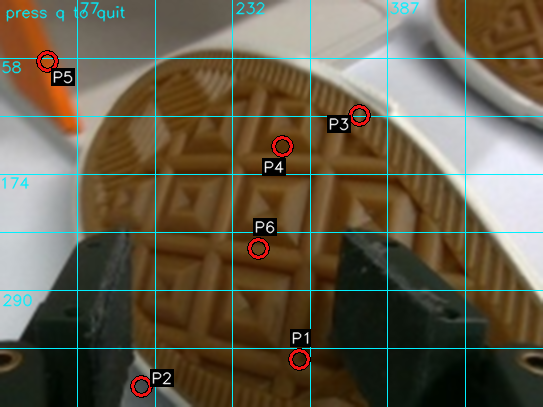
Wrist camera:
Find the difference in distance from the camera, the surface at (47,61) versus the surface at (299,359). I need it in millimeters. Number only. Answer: 78
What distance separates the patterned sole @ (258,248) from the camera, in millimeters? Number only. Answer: 133
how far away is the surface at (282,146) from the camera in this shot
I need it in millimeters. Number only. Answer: 154
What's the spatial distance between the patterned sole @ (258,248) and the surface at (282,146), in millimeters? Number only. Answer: 35
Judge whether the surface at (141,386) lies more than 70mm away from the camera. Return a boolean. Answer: True
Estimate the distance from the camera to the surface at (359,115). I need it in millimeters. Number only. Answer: 147
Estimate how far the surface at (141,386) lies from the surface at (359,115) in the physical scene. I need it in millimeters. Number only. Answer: 102
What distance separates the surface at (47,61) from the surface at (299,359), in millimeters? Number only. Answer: 149
